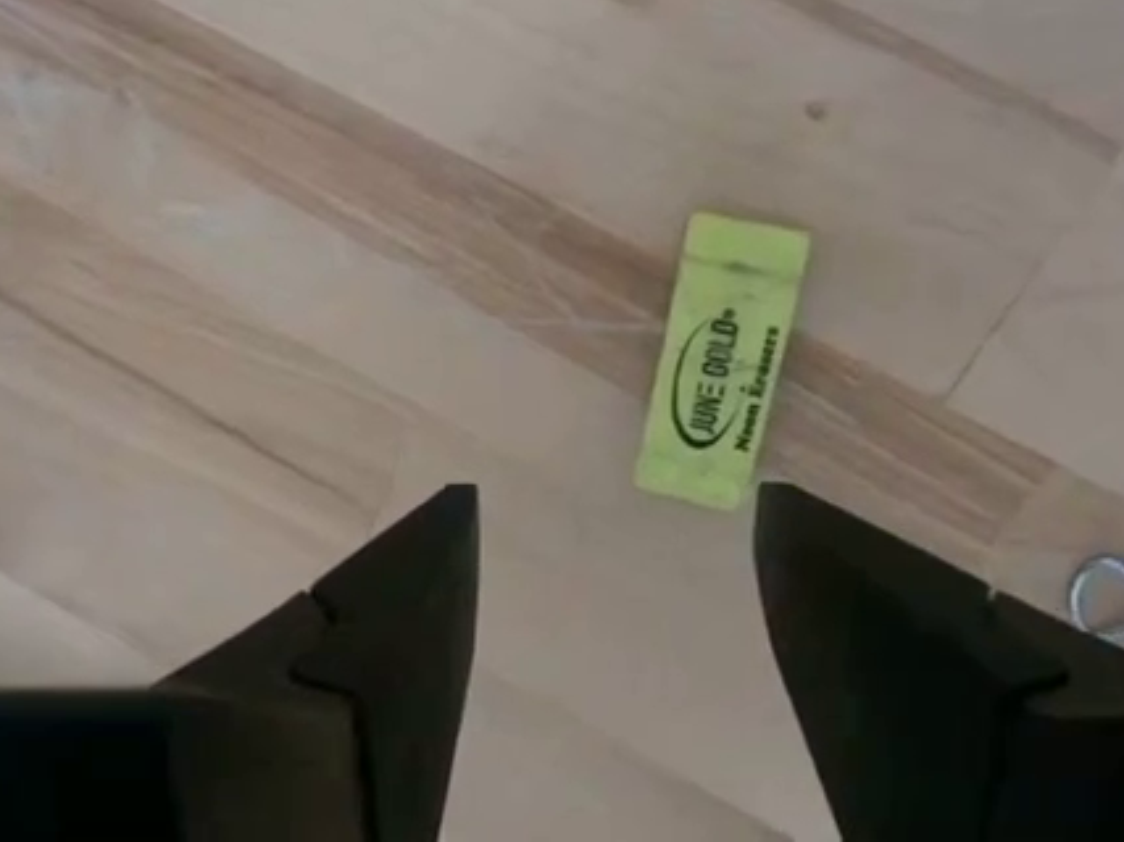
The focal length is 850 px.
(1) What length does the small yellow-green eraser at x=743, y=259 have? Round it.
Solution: ~0.05 meters
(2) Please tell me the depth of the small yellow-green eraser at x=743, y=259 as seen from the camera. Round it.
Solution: ~0.14 meters
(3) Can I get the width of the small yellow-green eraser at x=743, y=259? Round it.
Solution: ~0.02 meters
